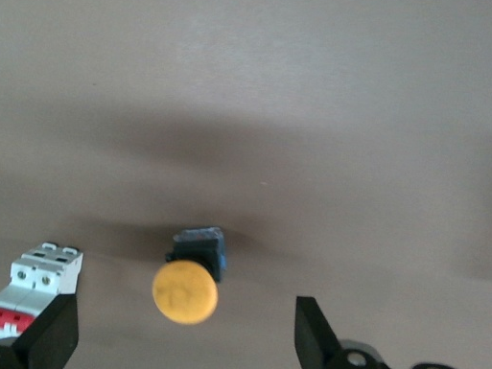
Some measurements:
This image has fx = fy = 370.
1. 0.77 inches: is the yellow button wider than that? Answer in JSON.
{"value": true}
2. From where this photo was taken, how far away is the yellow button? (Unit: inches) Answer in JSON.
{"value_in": 9}
